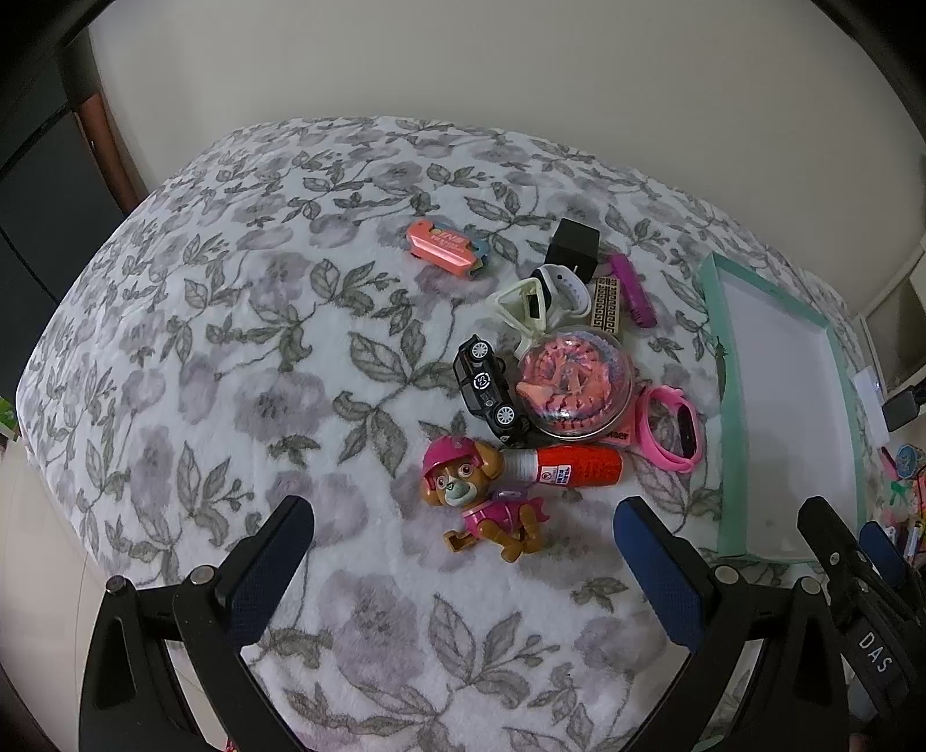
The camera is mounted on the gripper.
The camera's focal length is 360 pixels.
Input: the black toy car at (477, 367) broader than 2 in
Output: No
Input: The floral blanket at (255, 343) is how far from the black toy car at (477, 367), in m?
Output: 0.174 m
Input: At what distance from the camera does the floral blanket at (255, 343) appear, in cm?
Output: 24.1 cm
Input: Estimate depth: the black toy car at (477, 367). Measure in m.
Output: 0.207 m
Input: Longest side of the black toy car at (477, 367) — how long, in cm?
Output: 6.7 cm
